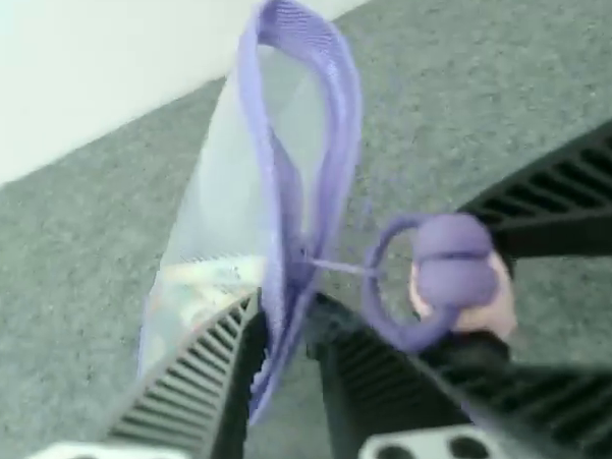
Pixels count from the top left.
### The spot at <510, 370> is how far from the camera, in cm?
Approximately 6.8 centimeters

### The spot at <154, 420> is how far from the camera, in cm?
Approximately 8.0 centimeters

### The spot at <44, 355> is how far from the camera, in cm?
Approximately 29.7 centimeters

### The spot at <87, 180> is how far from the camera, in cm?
Approximately 39.5 centimeters

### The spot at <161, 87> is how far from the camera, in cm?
Approximately 44.5 centimeters

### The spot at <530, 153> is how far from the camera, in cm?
Approximately 34.4 centimeters

